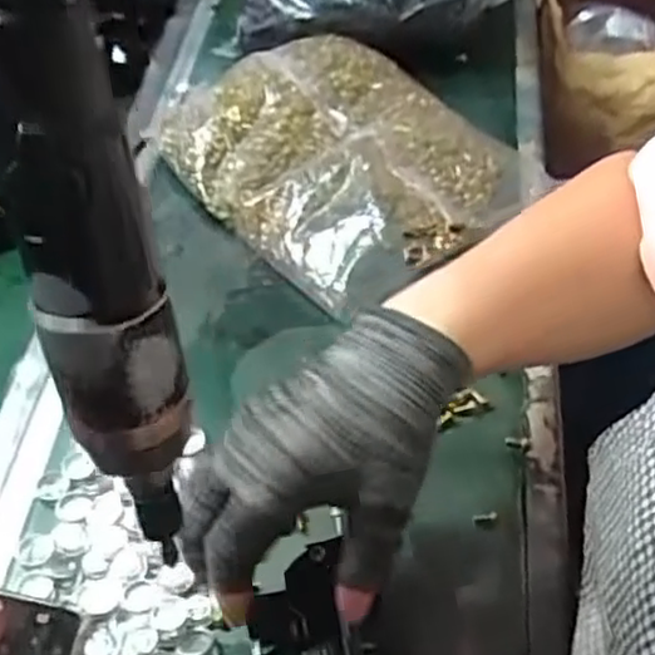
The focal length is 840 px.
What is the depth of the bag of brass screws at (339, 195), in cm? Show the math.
Edge pixels: (222, 73), (442, 260)
Physical size: about 20.8 cm
Size in pixels = sqrt((442 - 222)^2 + (260 - 73)^2) = 289 px
Distance from the camera = focal length * physical size / size in pixels = 840 * 20.8 / 289 = 60.5 cm
